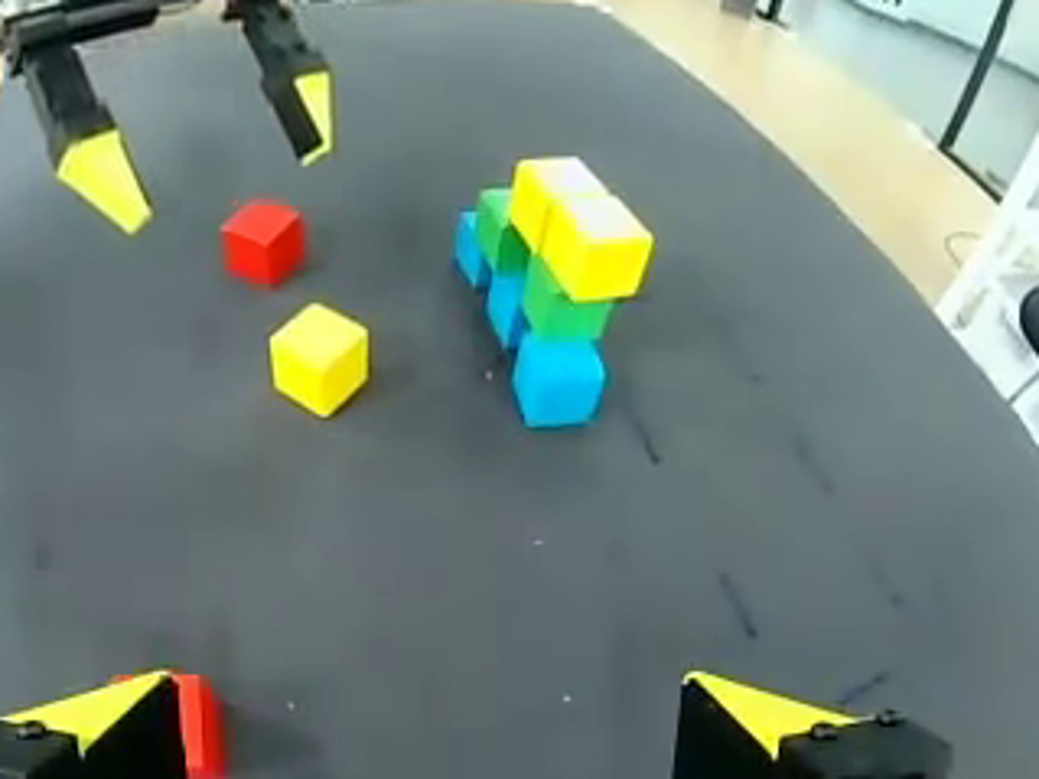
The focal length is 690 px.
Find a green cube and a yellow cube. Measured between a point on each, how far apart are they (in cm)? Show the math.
Green cube: pixel (552, 317), depth ≈ 28.2 cm
Yellow cube: pixel (320, 350), depth ≈ 27.6 cm
Gap in the image plane ≈ 9.6 cm
Depth gap = 28.2 − 27.6 = 0.6 cm
Straight-line distance = √(gap in the image plane² + depth gap²) = √(9.6² + 0.6²) = 9.6 cm
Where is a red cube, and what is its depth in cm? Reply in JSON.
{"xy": [262, 239], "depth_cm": 32.1}
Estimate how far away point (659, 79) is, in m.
0.578
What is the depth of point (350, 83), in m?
0.500
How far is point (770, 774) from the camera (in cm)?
7.3
